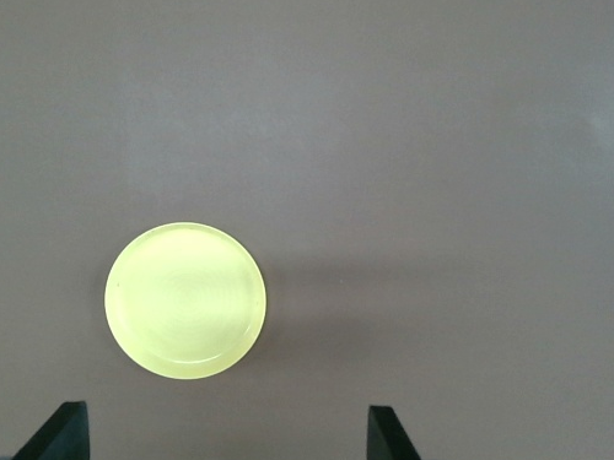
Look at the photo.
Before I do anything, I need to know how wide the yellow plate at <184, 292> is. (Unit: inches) 7.3 inches
